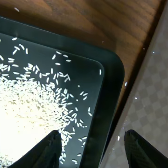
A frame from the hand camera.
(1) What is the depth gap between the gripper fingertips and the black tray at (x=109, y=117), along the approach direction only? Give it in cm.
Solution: Approximately 7.3 centimeters.
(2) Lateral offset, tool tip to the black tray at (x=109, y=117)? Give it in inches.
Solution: 0.8 inches to the right, roughly.
